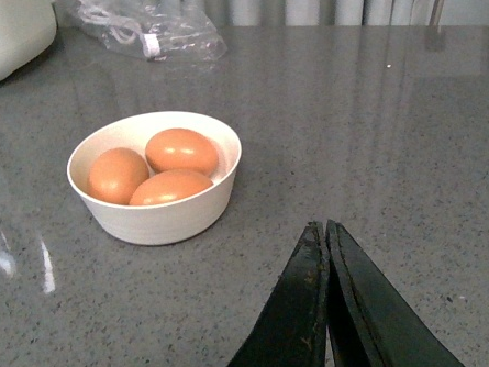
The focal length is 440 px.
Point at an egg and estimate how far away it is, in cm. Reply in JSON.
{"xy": [120, 169], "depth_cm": 30.4}
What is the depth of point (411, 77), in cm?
55.2
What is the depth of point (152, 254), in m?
0.30
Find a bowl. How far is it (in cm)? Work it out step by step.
Position in the image: (171, 222)
Edges: (68, 178), (233, 178)
Size in the image = 233 - 68 = 165 px
Actual size ≈ 11.1 cm
Distance = focal length * actual size / size in the image = 440 * 11.1 / 165 = 29.6 cm
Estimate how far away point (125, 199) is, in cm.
29.7
